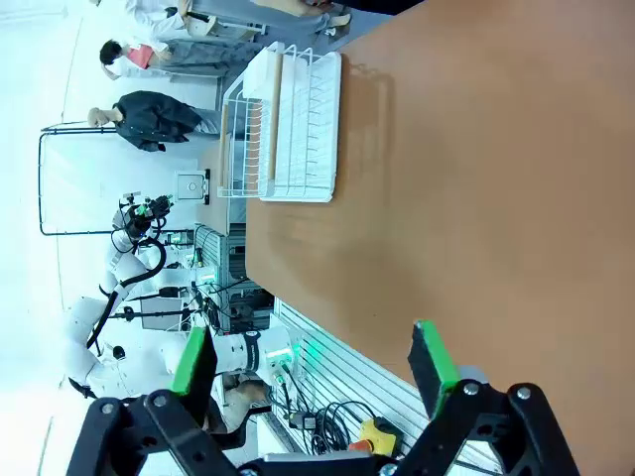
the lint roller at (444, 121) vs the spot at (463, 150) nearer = no lint roller visible
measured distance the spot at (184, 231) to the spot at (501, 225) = 3.41 metres
